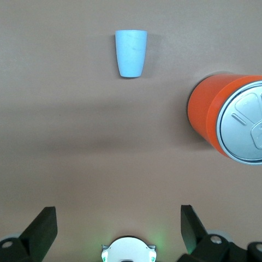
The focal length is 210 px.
Q: What's the z-distance of the cup at (131, 53) from the camera (inches)?
A: 19.6
Q: How far must I translate sideways so my jaws align with the cup at (131, 53) (inches)?
A: right 0.5
Q: In the end effector's frame, what's the up/down move from the current aim to the cup at (131, 53) (inches)?
A: up 8.1
